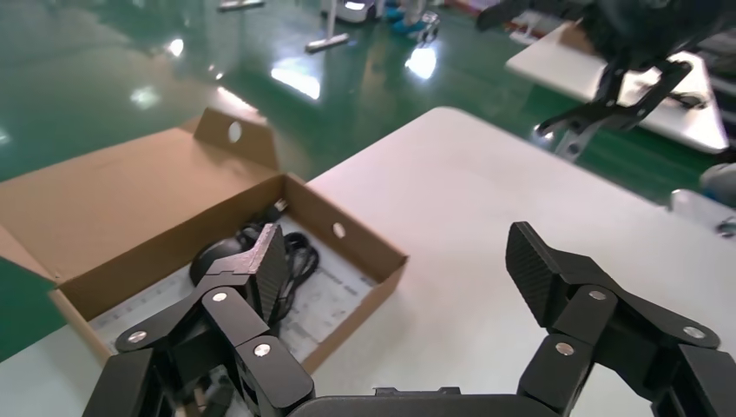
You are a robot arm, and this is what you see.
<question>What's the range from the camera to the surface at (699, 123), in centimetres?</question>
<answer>Around 105.7 cm.</answer>
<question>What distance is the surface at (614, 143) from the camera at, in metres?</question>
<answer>Estimated at 2.846 m.</answer>
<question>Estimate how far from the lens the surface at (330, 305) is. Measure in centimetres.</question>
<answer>It's roughly 37.7 cm from the lens.</answer>
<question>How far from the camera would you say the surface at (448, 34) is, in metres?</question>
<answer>That's 4.240 m.</answer>
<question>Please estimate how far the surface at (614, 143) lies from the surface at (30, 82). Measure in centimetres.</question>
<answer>Somewhere around 378.5 cm.</answer>
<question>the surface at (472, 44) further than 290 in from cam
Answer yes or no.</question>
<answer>no</answer>
